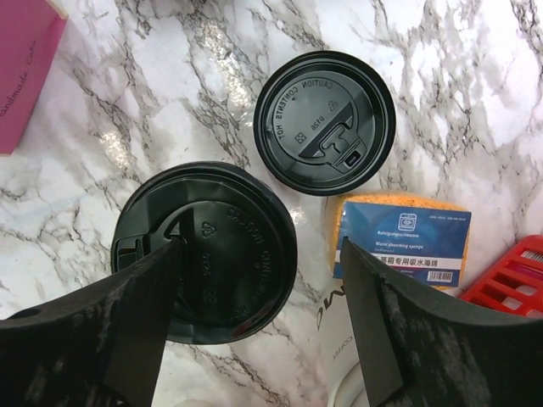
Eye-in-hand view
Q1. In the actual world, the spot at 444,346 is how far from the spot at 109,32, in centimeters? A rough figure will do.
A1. Around 28 centimeters.

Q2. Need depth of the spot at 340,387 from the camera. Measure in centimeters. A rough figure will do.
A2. Depth: 18 centimeters.

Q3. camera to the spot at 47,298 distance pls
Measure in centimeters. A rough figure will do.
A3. About 28 centimeters.

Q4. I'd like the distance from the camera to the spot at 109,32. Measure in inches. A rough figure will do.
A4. Depth: 9 inches.

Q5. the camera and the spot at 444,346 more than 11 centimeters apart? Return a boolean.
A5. false

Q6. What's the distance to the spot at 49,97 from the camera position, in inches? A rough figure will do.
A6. It's roughly 10 inches from the lens.

